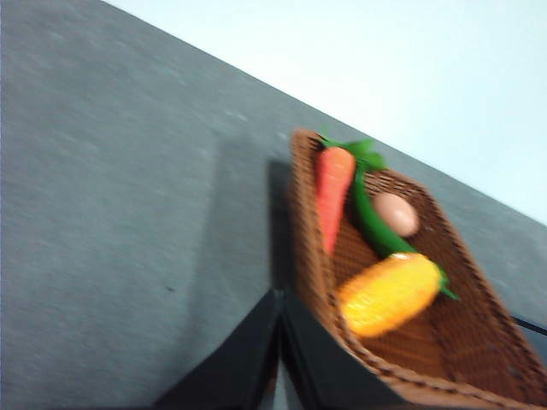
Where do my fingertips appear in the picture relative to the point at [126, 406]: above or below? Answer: In the picture, the fingertips are above the point at [126, 406].
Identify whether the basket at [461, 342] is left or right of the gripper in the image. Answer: My answer: right.
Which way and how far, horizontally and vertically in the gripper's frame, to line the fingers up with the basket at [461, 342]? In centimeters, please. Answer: You'd move 15.2 cm to the right and 15.2 cm down.
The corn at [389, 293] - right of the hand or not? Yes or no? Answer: yes
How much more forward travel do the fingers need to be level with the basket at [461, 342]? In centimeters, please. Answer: About 16.3 cm, forward only.
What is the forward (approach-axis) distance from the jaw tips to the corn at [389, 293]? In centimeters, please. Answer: That'd be 13.6 cm.
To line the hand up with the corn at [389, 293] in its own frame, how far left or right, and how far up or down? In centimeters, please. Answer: The alignment correction needed for the corn at [389, 293] in gripper coordinates is 7.8 cm to the right and 8.7 cm down.
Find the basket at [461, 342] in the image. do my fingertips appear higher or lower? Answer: The fingertips are higher in the image.
